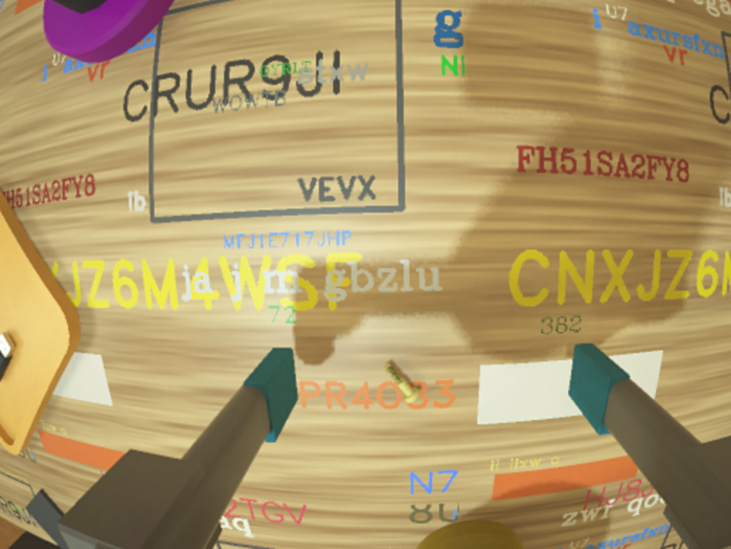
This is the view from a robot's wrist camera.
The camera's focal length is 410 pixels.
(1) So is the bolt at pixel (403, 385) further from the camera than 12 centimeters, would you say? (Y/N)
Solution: Y
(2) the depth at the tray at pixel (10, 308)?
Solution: About 19.2 centimeters
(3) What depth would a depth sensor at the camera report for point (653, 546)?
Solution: About 18.8 centimeters
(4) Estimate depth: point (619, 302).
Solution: About 16.5 centimeters
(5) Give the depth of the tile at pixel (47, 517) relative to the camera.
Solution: About 22.3 centimeters
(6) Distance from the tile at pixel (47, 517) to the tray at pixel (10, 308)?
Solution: About 17.8 centimeters
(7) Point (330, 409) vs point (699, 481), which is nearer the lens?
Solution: Point (699, 481)
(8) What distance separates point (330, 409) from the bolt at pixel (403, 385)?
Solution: About 3.7 centimeters
